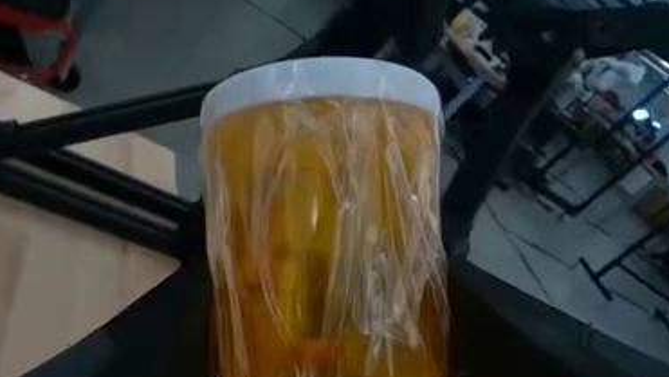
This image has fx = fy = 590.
Measured from the camera, the spot at pixel x=74, y=284 is 478 millimetres away.
From the spot at pixel x=74, y=284 to the spot at pixel x=347, y=323 it is 448 millimetres.
The distance from the camera to the spot at pixel x=520, y=365 is 76 millimetres.
